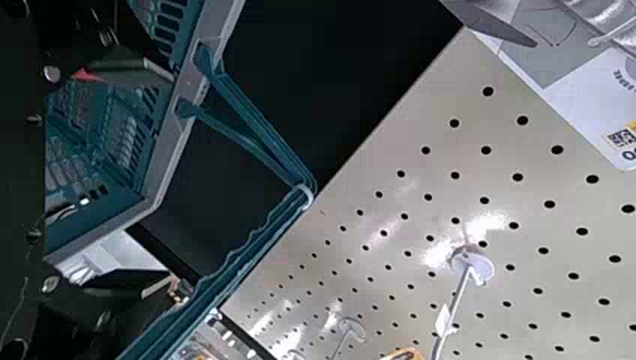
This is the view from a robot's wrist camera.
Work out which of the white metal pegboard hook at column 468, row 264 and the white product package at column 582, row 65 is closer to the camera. the white product package
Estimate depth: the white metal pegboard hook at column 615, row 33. 117 millimeters
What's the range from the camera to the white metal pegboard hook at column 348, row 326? 389 millimeters
